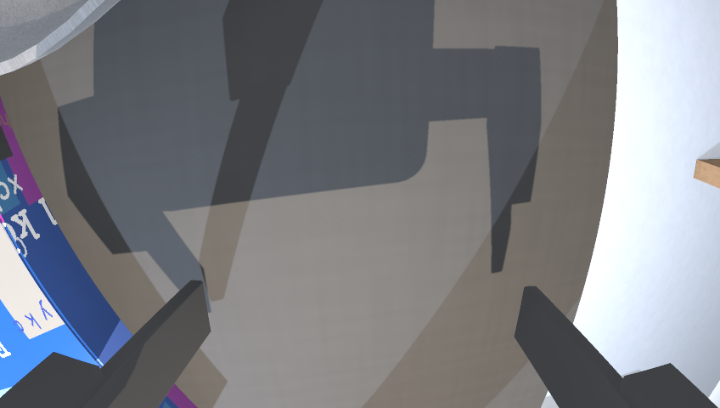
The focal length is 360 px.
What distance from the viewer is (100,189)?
0.100m

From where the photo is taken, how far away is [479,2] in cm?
10.0

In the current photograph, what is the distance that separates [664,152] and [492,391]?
1.457 metres

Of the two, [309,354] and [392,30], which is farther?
[309,354]

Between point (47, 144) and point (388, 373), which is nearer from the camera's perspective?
point (47, 144)

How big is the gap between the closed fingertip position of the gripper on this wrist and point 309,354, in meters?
0.038

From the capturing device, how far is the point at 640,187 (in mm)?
1086

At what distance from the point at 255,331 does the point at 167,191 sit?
60mm

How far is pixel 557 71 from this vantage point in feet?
0.369

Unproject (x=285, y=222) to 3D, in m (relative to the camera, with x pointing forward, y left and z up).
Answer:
(0.115, 0.024, -0.006)

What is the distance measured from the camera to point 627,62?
2.985 ft

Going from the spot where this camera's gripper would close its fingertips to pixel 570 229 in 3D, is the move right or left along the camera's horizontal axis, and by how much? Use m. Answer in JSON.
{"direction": "right", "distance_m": 0.088}

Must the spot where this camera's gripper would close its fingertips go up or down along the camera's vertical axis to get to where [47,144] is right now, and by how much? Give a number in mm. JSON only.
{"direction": "up", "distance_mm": 56}

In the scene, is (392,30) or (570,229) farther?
(570,229)

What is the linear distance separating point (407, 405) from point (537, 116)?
0.139 metres

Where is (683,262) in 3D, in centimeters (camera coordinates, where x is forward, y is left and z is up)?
(132.0, -164.4, -29.5)

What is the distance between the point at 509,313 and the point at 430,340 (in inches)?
1.45

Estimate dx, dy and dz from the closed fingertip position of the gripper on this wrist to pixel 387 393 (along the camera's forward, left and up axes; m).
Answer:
(0.037, -0.012, -0.050)

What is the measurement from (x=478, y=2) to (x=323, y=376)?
0.151m

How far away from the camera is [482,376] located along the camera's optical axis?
0.158 m

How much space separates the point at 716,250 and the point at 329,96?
246.3cm

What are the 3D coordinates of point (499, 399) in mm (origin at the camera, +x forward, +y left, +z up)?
(168, -76, -105)

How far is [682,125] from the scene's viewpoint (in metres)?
1.038

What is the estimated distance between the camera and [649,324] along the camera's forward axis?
142.0 cm

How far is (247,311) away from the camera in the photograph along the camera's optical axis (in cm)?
12.3
